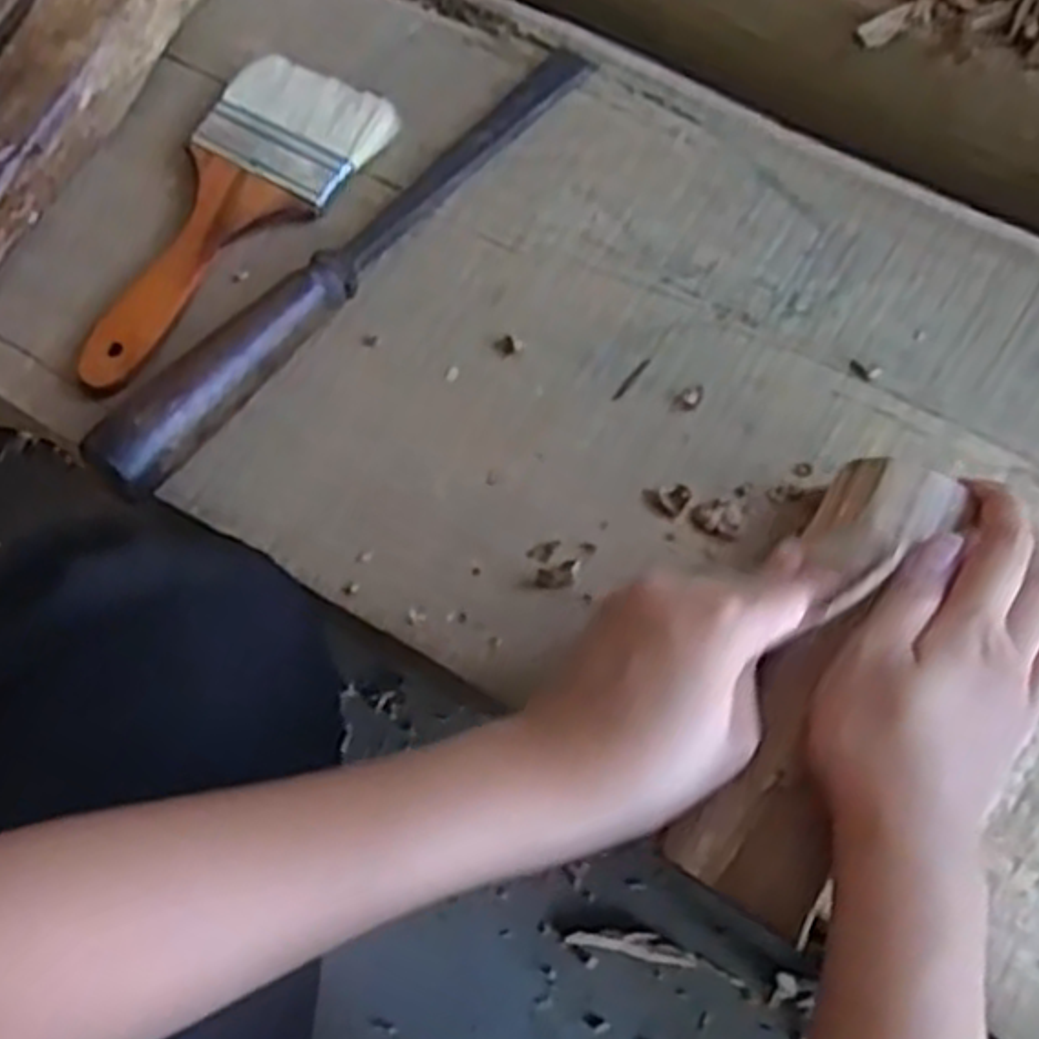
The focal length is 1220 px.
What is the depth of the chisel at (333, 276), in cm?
53.0
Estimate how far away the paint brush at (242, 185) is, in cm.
54.4
